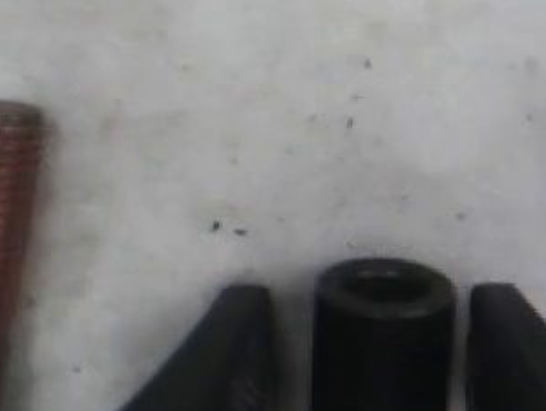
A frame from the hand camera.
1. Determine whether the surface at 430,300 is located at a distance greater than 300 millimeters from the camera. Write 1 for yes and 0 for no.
0
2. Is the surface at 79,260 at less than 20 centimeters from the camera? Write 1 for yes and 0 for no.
1
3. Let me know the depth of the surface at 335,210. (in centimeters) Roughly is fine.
Roughly 12 centimeters from the viewpoint.
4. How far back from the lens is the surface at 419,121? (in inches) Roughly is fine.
Estimated at 5 inches.
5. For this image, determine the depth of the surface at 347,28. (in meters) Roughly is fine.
Its depth is about 0.11 meters.
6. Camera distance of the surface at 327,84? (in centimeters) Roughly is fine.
Somewhere near 11 centimeters.
